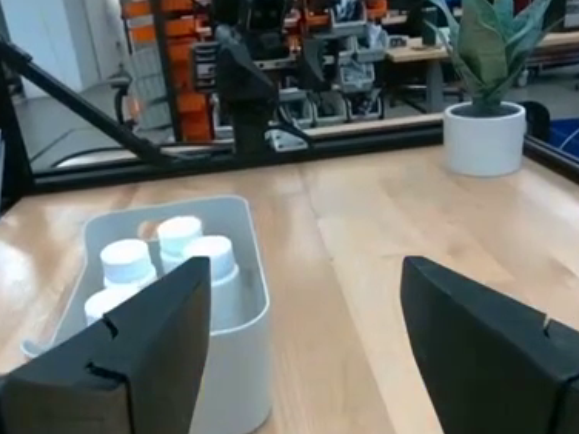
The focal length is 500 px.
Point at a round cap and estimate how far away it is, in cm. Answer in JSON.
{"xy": [180, 228], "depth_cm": 39.6}
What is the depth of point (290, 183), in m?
0.68
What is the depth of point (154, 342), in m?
0.07
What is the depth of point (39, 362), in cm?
6.2
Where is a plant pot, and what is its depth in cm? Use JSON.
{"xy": [481, 140], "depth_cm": 60.0}
